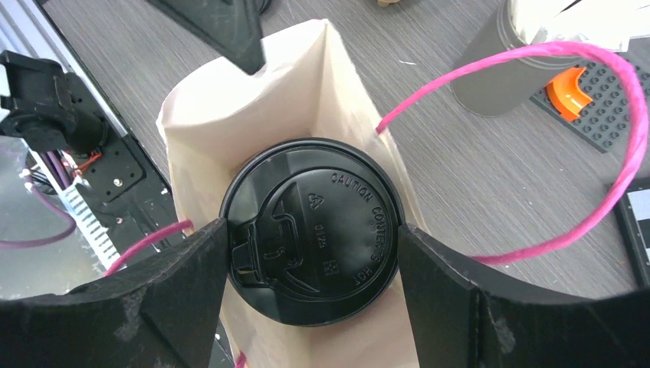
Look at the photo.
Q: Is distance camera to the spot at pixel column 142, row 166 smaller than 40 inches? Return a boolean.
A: true
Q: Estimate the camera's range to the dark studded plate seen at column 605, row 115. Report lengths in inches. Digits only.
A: 17.6
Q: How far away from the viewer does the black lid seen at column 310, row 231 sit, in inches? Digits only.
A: 5.6
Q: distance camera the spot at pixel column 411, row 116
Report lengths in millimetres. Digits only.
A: 465
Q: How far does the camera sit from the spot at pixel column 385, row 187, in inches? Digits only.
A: 5.8
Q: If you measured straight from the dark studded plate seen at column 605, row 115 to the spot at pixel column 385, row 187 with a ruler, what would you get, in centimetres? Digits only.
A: 47.9
